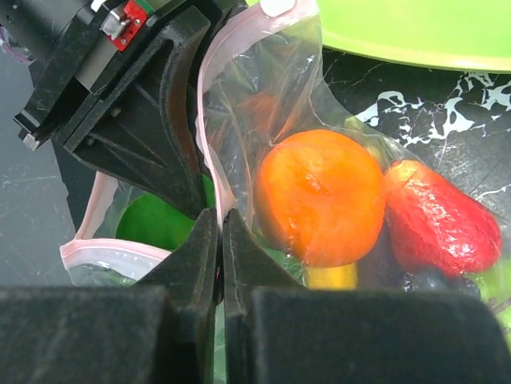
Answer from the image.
[request] Would shoving the red fruit at [445, 227] rightward bring it closer to the middle of the picture?
Options: no | yes
[reply] no
[request] Between saying the bag at [367, 224] is on the photo's right and saying it is on the photo's left, which is accurate, the first or the second?
Options: the first | the second
[reply] the first
